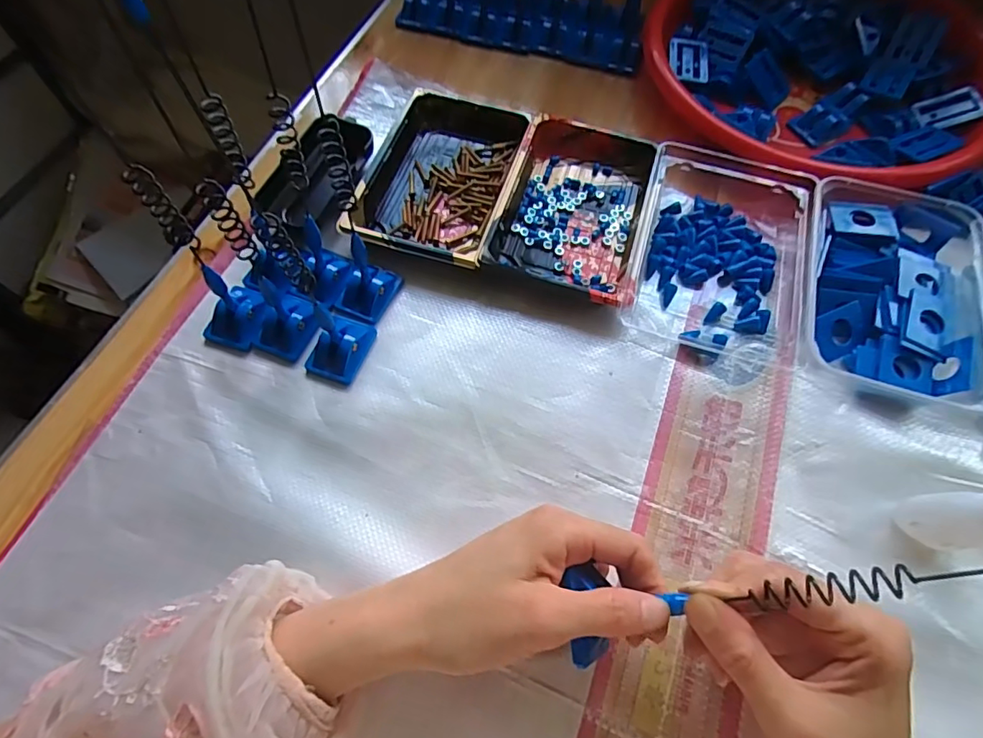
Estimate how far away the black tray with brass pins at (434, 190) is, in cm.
41.5
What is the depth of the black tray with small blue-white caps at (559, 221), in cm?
40.3
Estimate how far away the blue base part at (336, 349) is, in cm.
35.3
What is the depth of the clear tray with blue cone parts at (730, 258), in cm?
38.4
